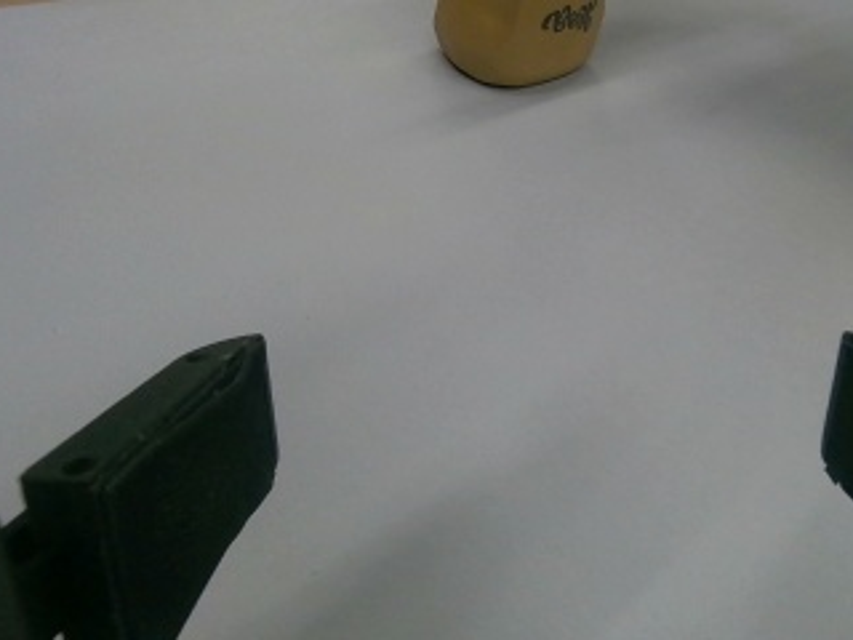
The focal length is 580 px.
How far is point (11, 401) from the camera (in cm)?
15.1
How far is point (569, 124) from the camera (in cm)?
27.1
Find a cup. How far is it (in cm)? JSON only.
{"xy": [518, 38], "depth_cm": 26.5}
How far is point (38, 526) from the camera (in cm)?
5.6
